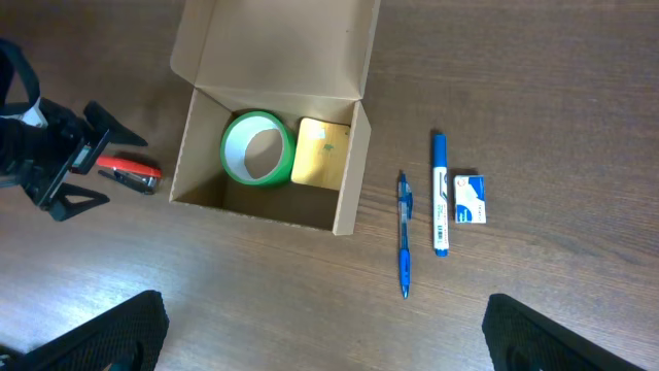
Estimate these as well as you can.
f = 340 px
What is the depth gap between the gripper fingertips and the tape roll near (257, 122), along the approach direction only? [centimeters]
To be level with the tape roll near (257, 122), the gripper must still advance 34.5 centimeters.

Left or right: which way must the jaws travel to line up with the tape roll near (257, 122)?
The lateral correction needed for the tape roll near (257, 122) is to the left.

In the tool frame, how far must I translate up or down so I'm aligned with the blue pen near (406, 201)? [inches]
The up/down move of the end effector in its own frame that lines it up with the blue pen near (406, 201) is 4.4 inches down.

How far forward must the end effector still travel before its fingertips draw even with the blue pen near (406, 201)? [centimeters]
Moving straight along its axis, the tool tip reaches the level of the blue pen near (406, 201) after 28.1 centimeters.

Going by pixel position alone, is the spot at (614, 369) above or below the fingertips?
In the shot, the spot at (614, 369) is below the fingertips.

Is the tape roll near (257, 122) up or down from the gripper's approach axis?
To aim directly at the tape roll near (257, 122), the end effector must shift, in its own frame, down.

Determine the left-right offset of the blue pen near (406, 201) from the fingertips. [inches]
Measured left/right from the fingertips, the blue pen near (406, 201) sits 3.6 inches right.

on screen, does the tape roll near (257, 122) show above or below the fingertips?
In the photo, the tape roll near (257, 122) is above the fingertips.

